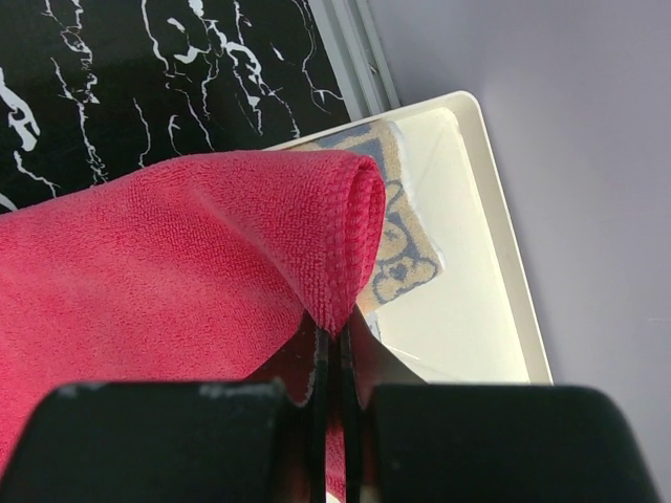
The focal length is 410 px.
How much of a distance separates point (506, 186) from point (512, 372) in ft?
0.538

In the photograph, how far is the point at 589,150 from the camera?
0.245 m

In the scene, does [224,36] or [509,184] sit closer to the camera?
[224,36]

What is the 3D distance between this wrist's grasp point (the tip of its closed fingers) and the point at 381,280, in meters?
0.143

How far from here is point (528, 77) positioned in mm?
260

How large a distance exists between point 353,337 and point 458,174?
0.834ft

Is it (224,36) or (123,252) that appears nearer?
(123,252)

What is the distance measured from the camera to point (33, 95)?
24.5 cm

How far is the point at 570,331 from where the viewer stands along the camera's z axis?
321mm

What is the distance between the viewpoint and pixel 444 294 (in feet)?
1.086

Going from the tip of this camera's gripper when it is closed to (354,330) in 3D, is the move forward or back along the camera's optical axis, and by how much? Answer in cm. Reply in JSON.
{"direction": "back", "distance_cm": 3.9}

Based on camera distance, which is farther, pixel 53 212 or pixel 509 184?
pixel 509 184

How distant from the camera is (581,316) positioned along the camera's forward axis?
0.306 metres

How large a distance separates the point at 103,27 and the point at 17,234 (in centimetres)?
15.9

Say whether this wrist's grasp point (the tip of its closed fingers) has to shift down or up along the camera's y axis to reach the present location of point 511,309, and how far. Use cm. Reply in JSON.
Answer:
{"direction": "down", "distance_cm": 2.7}

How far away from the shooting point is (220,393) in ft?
0.110

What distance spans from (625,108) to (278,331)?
0.216m

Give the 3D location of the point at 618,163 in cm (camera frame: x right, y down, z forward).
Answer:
(16.0, -5.3, 23.3)

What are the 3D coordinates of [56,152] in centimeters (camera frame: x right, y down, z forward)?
(-17.6, -6.4, 25.2)

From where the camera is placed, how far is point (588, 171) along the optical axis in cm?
25.2

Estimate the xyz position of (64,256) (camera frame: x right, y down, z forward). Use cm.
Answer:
(-11.4, 0.0, 16.8)

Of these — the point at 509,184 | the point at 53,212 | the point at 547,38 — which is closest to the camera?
the point at 53,212

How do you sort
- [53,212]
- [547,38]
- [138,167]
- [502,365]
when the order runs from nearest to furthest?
[53,212] < [547,38] < [138,167] < [502,365]

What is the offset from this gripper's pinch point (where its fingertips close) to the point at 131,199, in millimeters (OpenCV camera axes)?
(-79, -41, 9)

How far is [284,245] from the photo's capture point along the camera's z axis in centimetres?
13.4

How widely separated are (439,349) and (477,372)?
45 mm

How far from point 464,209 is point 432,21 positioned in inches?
5.74
